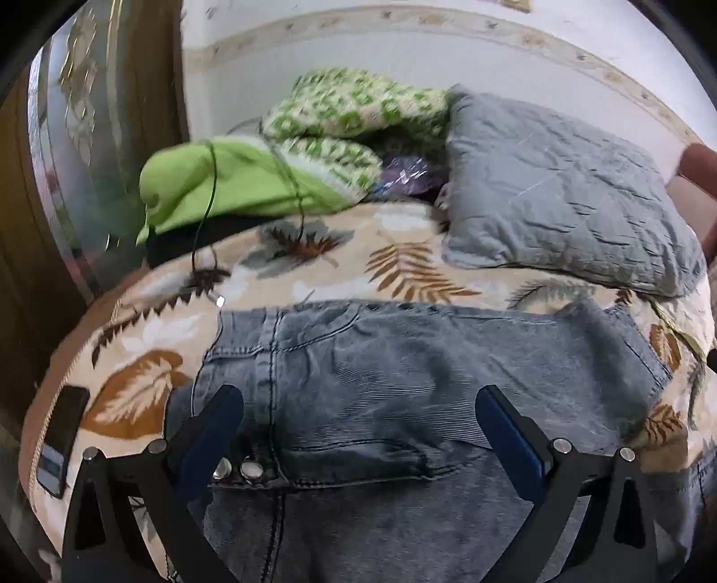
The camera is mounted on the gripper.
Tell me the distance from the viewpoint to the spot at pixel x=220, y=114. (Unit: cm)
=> 73.2
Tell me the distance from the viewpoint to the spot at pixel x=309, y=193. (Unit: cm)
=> 39.3
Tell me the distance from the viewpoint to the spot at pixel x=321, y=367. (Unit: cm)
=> 19.8
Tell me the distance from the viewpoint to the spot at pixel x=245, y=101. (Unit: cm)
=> 69.5
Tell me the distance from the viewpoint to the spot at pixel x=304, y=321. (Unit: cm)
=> 23.2
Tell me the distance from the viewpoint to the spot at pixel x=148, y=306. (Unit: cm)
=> 29.2
